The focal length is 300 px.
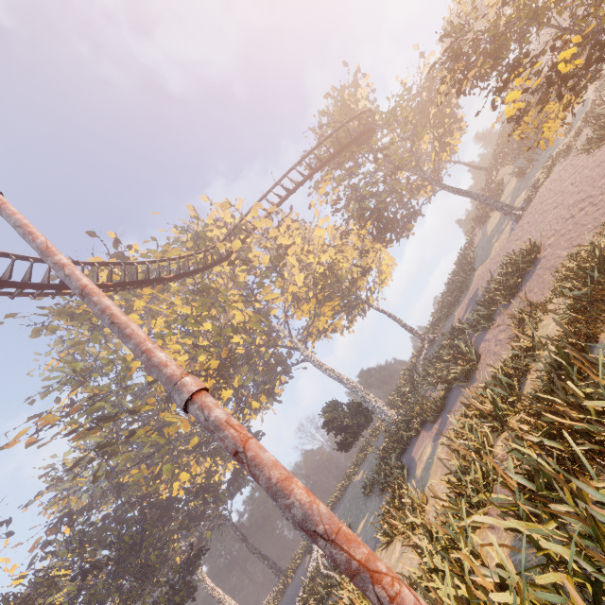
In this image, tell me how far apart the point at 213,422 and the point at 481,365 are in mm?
15816

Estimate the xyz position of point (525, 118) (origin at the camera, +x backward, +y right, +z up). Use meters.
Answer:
(-10.09, 7.42, 6.13)

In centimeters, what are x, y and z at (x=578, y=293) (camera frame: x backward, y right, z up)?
(-838, 764, 25)

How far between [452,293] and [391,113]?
59.6 ft

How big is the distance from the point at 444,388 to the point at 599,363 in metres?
14.6

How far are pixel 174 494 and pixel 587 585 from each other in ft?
131

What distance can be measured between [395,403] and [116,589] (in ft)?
101

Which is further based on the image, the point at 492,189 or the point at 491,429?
the point at 492,189

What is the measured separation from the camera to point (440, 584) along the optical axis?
203 inches

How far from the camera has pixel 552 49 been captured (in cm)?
750

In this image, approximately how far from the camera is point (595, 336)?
6781mm

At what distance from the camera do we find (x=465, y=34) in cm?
988

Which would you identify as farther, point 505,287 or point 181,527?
point 181,527

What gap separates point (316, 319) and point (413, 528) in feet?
84.6

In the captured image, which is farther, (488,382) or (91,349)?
(91,349)

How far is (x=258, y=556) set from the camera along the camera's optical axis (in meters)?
38.8

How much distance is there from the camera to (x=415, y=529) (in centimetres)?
1113

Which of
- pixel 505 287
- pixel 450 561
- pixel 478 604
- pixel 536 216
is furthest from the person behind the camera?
pixel 536 216

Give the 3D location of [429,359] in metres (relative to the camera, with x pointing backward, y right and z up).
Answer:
(-27.91, 11.73, -5.28)

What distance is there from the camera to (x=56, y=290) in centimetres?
1678

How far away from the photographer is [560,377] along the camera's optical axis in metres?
6.75

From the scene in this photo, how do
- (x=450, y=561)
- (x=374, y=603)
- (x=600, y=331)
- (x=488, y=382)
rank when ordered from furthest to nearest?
(x=488, y=382), (x=600, y=331), (x=450, y=561), (x=374, y=603)

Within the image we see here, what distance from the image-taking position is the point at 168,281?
24.3 meters
